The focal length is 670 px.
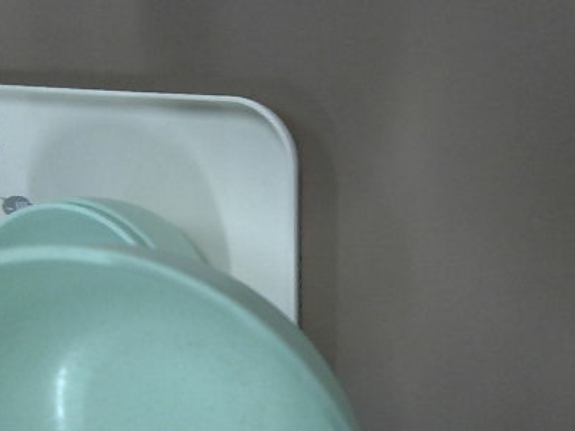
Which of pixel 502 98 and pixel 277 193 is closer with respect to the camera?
pixel 502 98

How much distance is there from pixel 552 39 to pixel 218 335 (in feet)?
0.585

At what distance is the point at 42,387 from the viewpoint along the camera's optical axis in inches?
8.28

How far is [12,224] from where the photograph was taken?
1.113 feet

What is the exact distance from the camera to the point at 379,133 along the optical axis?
0.308 metres

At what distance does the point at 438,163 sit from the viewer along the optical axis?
29.8 centimetres

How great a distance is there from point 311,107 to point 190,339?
5.90 inches

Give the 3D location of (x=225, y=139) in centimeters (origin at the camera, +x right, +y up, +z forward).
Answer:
(-3.2, 4.0, 34.5)

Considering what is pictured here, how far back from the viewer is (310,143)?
12.81 inches

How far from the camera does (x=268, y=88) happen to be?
329 millimetres

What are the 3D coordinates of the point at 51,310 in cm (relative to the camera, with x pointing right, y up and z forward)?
(-7.1, -2.8, 20.6)

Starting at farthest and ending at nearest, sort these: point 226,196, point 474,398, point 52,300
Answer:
point 226,196
point 474,398
point 52,300

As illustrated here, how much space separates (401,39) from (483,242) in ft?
0.323

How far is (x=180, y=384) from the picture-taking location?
21.0 centimetres

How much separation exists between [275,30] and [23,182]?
0.656ft

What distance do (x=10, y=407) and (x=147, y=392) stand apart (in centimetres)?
4.0

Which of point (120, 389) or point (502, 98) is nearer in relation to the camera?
point (120, 389)

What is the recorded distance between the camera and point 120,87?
372 mm

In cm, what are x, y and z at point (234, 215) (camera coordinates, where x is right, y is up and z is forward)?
(-2.8, 0.0, 35.3)

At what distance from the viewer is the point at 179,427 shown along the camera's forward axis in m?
0.211

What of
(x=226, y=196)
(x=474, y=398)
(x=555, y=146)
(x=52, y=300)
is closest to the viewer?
(x=52, y=300)

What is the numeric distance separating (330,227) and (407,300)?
0.051m
